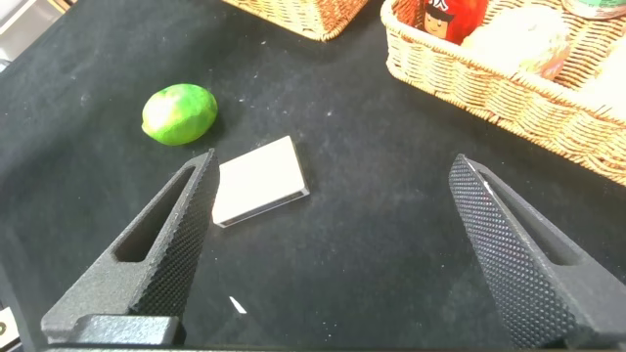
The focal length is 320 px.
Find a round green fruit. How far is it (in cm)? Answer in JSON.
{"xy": [179, 113], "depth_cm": 33.7}
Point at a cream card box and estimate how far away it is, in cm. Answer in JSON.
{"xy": [259, 181], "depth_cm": 31.2}
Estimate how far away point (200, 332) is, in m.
0.283
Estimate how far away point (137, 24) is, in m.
0.532
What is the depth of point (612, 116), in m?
0.195
